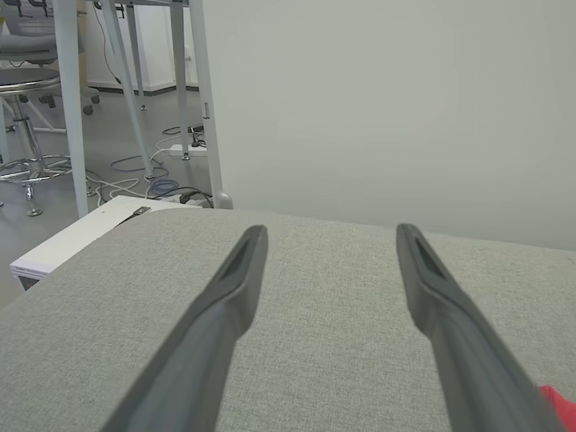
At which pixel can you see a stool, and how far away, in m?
(3, 82), 1.093 m

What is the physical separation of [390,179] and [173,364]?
65.4 cm

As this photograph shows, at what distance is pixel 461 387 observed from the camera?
0.060 m

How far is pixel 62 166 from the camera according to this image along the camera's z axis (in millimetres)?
1462

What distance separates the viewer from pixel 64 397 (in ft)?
0.850

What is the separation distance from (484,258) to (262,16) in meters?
0.545

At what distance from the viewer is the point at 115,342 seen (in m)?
0.302

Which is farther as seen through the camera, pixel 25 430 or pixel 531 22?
pixel 531 22

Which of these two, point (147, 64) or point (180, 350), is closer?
point (180, 350)

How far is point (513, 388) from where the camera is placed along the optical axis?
0.177 feet

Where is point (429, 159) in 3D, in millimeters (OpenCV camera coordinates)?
(278, -111, 617)

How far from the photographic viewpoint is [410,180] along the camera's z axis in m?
0.651

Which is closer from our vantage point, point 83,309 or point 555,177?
point 83,309

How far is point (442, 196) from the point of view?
646 millimetres

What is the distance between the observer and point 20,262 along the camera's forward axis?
735mm

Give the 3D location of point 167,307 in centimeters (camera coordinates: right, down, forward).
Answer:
(-11.8, 9.0, 33.7)

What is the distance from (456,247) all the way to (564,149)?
32.5 centimetres

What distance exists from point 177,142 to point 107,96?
1599mm
